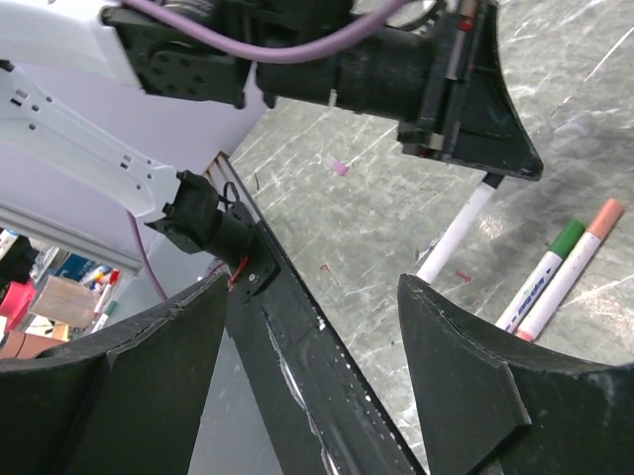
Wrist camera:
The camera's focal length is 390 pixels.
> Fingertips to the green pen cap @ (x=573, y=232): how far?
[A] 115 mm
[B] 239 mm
B
